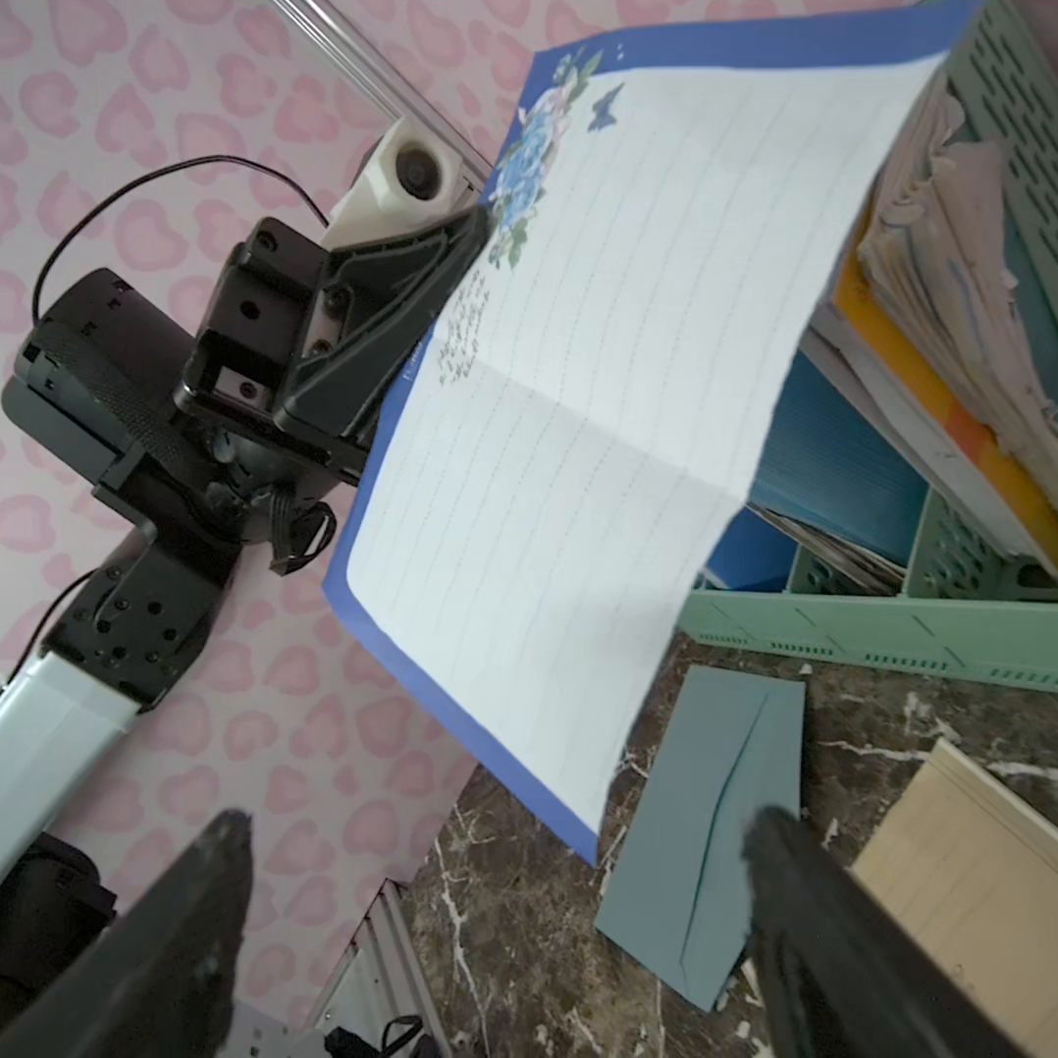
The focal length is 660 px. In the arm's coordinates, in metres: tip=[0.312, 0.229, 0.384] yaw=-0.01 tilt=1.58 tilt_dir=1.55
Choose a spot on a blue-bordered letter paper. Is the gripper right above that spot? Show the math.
Blue-bordered letter paper: at (630, 391)
Where the gripper would land: below the image
Offset right in the image: about 0.048 m
Offset up in the image: about 0.073 m
Image right, in the arm's axes = (cos(yaw), sin(yaw)) = (cos(-0.01), sin(-0.01)) = (1.000, -0.010)
Image up, in the arm's axes = (-sin(yaw), cos(yaw)) = (0.010, 1.000)
Move = offset right * image right + offset up * image up = 0.048 * (1.000, -0.010) + 0.073 * (0.010, 1.000) = (0.049, 0.073) m
Goal = tip + move = (0.312, 0.229) + (0.049, 0.073) = (0.361, 0.302) m
Distance to move = sqrt(0.049^2 + 0.073^2) = 0.088 m
Lined up (within 0.02 m)? 0.088 >= 0.02, so no
